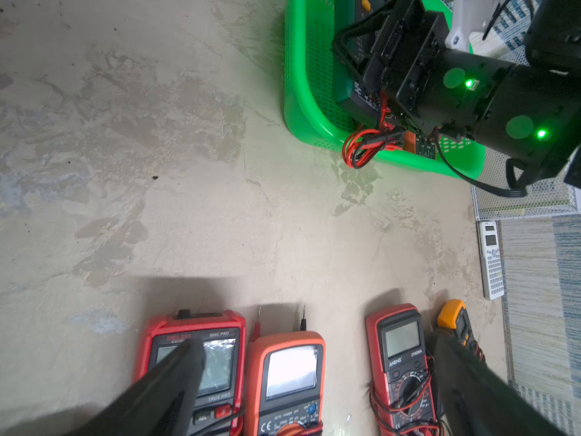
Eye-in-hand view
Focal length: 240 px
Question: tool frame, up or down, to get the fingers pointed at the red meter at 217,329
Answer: For pointing at the red meter at 217,329, the required vertical shift in the gripper's own frame is down.

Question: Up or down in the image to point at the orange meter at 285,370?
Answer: Down, in its own frame.

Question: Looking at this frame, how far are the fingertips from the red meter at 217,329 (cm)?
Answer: Estimated at 14.6 cm.

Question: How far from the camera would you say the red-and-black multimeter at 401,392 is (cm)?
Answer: I'd say 33.3 cm.

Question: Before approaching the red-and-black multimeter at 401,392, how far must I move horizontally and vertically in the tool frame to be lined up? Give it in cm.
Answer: Move the gripper 11.1 cm to the right and 27.0 cm down.

